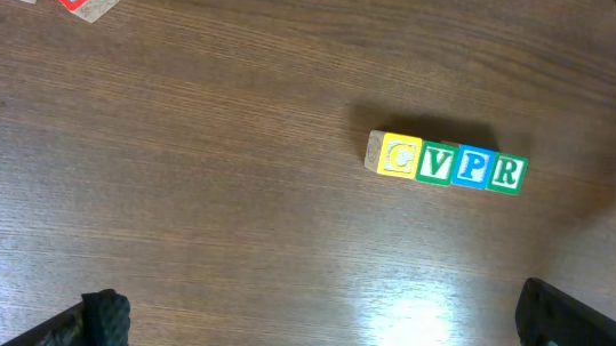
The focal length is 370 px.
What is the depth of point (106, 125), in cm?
25.3
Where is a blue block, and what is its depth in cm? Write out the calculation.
Pixel: (477, 159)
Edge pixels: (469, 187), (478, 147)
Size in the image = √((478 - 469)² + (187 - 147)²) = 41 px
Real size ≈ 3.1 cm
Distance = focal length × real size / size in the image = 370 × 3.1 / 41 = 28.0 cm
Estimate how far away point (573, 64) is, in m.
0.312
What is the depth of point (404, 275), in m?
0.318
